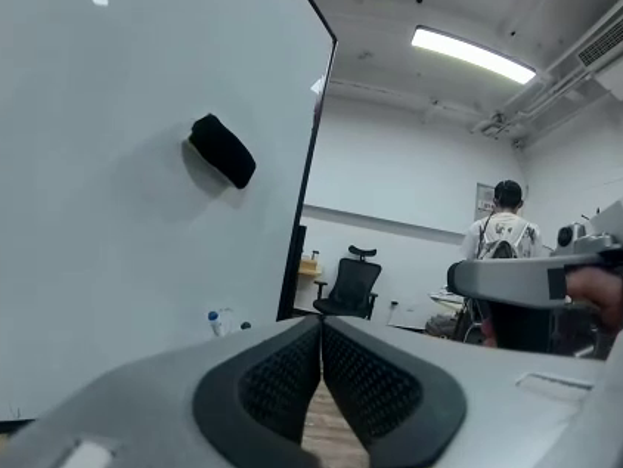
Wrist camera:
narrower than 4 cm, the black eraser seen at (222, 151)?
no
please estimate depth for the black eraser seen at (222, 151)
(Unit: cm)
About 28.8 cm from the camera.
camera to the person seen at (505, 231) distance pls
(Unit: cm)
I'd say 107.3 cm.
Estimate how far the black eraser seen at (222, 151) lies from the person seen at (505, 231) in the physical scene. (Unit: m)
They're about 1.464 m apart.
